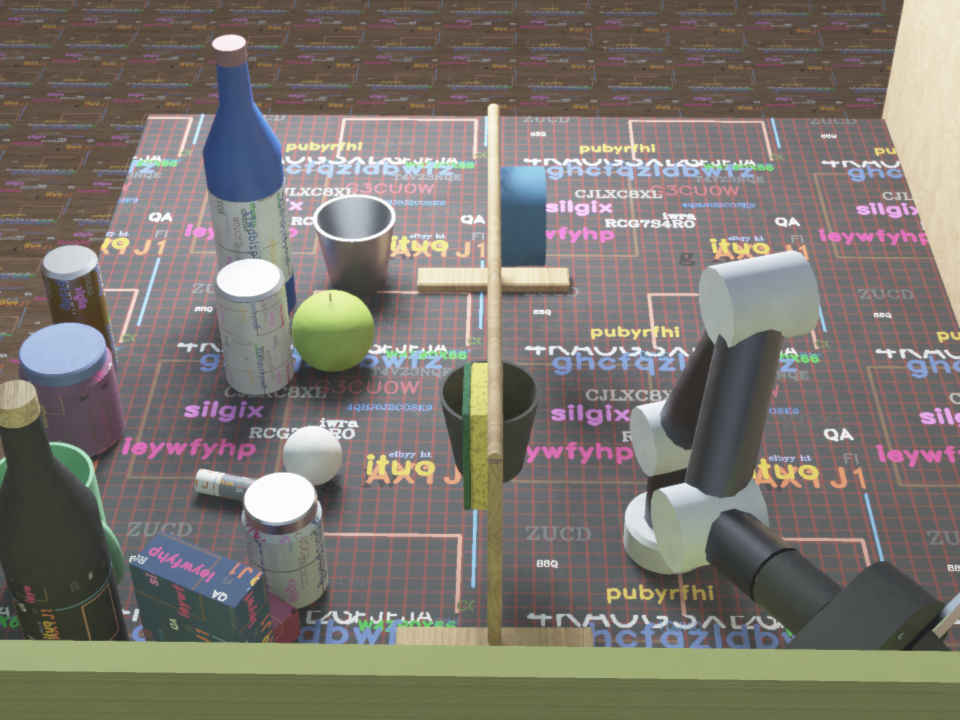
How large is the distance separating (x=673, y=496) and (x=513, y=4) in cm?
289.6

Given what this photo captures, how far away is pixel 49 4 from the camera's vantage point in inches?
148.11

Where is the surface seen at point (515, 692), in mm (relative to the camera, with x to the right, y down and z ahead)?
(18, 170, 782)

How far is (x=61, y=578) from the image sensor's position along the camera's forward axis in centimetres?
109.3

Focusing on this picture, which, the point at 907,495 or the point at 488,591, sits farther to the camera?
the point at 907,495

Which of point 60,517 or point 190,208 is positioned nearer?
point 60,517

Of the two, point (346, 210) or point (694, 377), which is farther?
point (346, 210)

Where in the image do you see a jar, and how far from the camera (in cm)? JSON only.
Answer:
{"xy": [74, 386], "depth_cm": 136.0}

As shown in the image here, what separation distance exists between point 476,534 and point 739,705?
572 millimetres

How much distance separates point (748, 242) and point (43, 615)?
0.892 m

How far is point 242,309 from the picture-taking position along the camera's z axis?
141.1 centimetres

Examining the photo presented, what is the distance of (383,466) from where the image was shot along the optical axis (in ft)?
4.618

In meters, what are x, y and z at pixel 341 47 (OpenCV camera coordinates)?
(-0.326, -0.735, 3.588)

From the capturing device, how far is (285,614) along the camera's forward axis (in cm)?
122.7

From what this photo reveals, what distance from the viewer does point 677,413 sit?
3.868 feet

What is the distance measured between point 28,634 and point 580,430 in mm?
547

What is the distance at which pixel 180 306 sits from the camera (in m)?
1.594

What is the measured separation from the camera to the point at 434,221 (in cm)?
171.2

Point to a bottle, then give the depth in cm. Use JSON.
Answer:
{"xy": [245, 173], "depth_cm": 145.4}
